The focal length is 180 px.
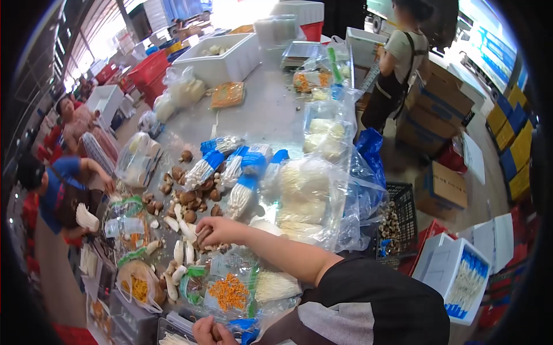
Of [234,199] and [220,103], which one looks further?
[220,103]

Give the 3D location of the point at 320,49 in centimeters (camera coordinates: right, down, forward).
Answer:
(32.4, -84.5, 97.9)

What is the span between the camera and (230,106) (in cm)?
89.4

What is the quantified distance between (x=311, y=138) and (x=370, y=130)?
15.41 inches

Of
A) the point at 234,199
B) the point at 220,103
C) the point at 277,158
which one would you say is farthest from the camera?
the point at 220,103

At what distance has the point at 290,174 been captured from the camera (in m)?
0.475

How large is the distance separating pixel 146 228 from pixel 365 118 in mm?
1561

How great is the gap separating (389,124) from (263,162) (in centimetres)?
165.8

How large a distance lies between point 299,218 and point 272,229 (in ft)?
0.274

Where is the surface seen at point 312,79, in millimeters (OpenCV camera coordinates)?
(210, -490, 833)

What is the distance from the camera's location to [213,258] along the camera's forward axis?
0.506 metres

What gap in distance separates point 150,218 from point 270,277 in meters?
0.599

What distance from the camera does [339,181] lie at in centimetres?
47.0

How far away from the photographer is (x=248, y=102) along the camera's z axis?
94.8 cm

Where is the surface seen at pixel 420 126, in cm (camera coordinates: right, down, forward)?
(133.0, -40.2, 114.4)

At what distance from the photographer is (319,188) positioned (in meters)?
0.472

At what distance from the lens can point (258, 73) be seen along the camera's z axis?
3.633ft

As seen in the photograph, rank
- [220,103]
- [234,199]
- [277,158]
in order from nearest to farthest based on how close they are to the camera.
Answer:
[234,199], [277,158], [220,103]

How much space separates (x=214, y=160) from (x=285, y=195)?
30.2 cm

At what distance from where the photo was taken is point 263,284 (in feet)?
1.455

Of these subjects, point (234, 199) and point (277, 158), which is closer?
point (234, 199)

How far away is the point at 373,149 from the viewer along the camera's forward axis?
2.453 ft
